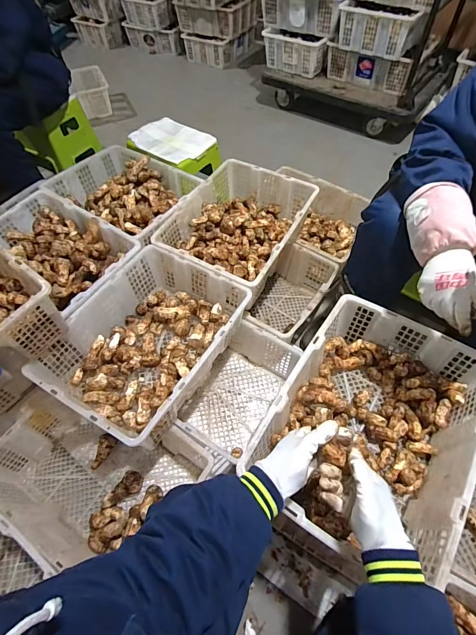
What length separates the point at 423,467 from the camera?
28.49 inches

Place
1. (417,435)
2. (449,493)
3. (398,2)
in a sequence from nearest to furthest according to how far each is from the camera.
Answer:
(449,493) < (417,435) < (398,2)

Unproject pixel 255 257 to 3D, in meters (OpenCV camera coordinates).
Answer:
(0.052, -0.181, 1.034)

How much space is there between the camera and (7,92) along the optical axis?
1317mm

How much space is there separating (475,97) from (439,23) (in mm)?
1952

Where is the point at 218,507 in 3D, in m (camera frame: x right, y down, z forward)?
(-0.025, 0.238, 0.431)

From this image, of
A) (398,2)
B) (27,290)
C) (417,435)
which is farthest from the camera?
(398,2)

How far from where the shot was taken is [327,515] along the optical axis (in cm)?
65.5

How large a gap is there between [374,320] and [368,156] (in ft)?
4.58

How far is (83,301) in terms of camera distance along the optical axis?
2.963 ft

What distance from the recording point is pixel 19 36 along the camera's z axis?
128.6 cm

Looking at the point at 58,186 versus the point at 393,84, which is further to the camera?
the point at 393,84

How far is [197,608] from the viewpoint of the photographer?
373 millimetres

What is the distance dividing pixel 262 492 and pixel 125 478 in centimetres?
57.4

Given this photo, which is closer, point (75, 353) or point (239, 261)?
point (75, 353)

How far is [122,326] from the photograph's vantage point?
103.4cm

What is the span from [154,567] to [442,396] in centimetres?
70.8

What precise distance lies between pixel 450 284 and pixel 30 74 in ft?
5.52

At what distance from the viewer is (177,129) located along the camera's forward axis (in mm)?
1471

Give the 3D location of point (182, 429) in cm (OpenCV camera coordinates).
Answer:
(-14.3, 28.9, 88.8)

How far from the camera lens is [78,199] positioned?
1.34 m

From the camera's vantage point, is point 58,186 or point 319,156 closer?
point 58,186

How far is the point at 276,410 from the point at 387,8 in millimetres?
1966
